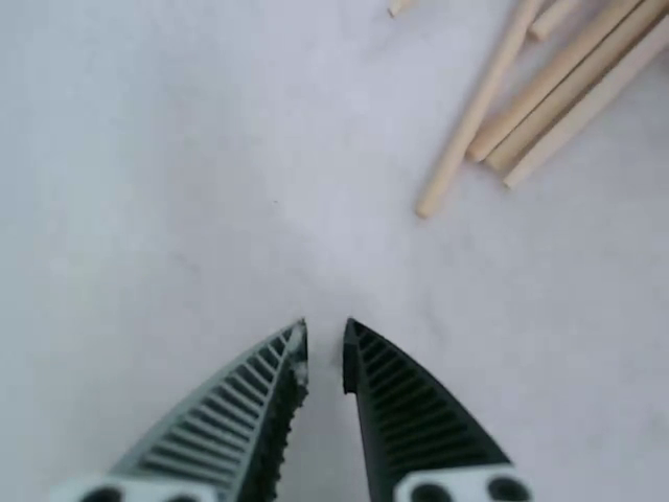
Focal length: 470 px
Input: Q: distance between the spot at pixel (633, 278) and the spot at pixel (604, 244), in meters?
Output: around 0.013 meters
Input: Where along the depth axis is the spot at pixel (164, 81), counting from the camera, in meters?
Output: around 0.176 meters
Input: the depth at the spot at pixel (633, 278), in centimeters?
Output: around 14.3 centimeters
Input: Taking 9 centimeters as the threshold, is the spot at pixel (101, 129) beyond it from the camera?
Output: yes
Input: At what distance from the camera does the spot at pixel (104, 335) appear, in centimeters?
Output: around 18.1 centimeters
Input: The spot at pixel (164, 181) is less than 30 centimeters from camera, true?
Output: yes
